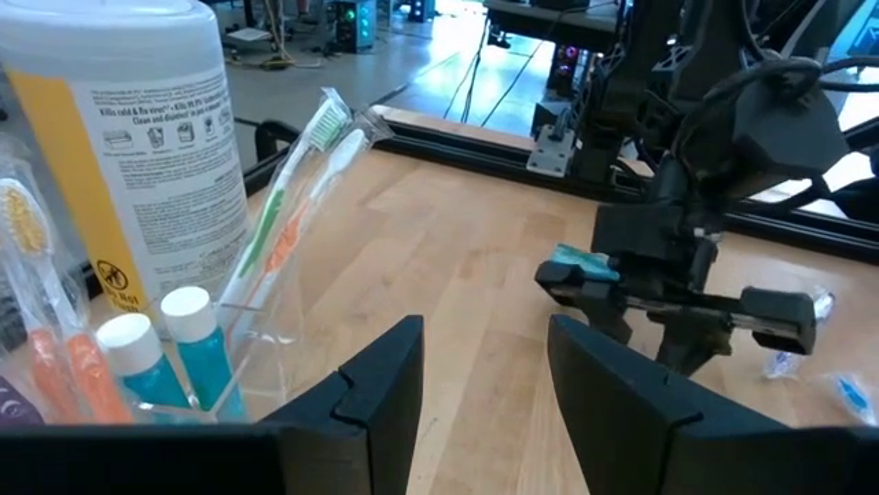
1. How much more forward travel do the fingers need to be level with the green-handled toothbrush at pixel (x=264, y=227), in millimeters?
Around 170 mm.
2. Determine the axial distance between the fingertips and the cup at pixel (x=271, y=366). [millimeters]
Around 170 mm.
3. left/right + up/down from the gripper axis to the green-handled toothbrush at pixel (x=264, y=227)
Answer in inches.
Left 4.8 in / down 1.0 in.
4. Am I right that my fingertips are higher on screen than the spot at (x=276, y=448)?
Yes.
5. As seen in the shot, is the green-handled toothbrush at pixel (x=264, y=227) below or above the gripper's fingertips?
Above.
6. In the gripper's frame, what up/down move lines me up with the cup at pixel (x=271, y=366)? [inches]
Down 5.0 in.
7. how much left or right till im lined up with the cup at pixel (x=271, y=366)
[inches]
Left 5.2 in.
